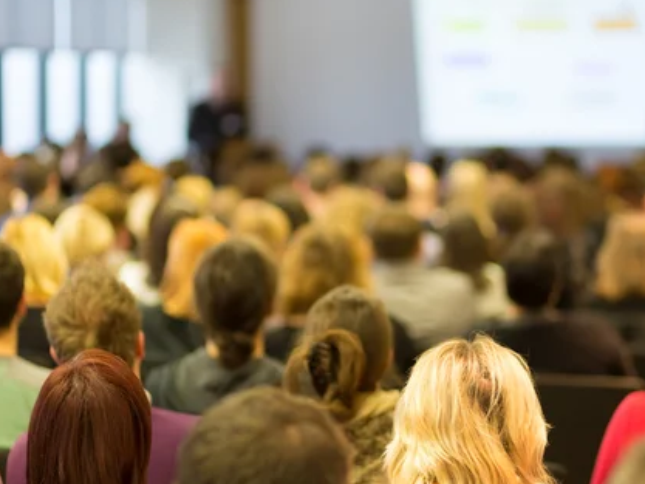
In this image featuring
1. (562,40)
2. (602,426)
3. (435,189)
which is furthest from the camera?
(562,40)

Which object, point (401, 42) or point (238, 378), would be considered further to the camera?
point (401, 42)

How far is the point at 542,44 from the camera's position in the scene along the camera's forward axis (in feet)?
56.1

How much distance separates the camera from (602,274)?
6878 millimetres

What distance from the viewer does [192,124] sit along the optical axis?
16575 millimetres

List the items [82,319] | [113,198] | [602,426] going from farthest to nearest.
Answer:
[113,198]
[602,426]
[82,319]

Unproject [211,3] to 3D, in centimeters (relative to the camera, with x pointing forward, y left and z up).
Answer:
(1759, 129, 277)

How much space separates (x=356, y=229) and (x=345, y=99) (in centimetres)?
999

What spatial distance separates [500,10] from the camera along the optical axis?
1714 centimetres

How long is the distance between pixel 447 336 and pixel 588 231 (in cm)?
278

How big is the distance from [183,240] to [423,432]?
3062 mm

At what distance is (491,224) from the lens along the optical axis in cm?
983

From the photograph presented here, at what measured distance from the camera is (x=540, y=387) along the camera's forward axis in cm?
502

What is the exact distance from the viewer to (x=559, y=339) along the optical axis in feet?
18.1

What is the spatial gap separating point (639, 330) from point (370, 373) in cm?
296

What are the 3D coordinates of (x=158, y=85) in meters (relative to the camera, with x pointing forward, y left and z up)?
(17.17, 1.86, 1.77)

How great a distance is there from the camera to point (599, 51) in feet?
55.5

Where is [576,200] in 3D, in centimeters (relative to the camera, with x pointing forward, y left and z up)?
(931, -157, 26)

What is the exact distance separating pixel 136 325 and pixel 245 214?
3138 mm

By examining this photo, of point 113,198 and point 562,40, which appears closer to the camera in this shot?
point 113,198

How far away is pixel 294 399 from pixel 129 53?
1517cm

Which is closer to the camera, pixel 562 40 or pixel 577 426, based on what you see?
pixel 577 426

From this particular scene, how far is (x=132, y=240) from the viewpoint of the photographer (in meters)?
8.26
